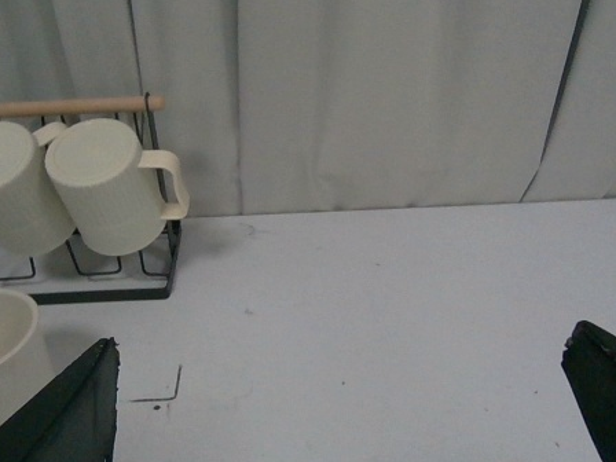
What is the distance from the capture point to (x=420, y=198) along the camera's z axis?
664 millimetres

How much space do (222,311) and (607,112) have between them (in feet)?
1.494

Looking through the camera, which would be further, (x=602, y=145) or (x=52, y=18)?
(x=602, y=145)

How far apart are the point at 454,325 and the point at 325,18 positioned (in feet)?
1.009

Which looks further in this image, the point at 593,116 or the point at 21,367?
the point at 593,116

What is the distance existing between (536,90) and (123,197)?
426 mm

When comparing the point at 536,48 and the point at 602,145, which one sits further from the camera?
the point at 602,145

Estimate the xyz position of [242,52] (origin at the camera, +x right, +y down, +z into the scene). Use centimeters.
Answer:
(-6.4, -17.3, 52.4)

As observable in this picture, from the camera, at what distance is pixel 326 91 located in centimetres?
55.9

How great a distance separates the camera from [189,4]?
497 mm

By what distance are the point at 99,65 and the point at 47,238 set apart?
0.578ft

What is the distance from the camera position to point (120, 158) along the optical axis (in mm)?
424

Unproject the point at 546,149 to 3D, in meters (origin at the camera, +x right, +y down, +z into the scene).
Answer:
(0.267, -0.092, 0.628)

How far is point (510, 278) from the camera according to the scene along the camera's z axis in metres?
0.559

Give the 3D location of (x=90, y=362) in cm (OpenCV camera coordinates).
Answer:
(-3.6, 2.1, 8.7)

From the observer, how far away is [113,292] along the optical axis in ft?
1.694

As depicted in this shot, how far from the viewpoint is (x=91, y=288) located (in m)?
0.528

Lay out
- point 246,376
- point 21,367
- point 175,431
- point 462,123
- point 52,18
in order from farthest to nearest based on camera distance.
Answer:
point 462,123
point 52,18
point 246,376
point 175,431
point 21,367

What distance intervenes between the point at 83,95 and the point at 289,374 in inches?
13.26

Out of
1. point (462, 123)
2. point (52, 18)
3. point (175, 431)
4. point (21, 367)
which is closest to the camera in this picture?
point (21, 367)

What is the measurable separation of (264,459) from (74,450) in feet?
1.059

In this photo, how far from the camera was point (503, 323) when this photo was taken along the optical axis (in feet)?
1.647

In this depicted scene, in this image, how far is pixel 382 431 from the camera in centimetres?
40.0
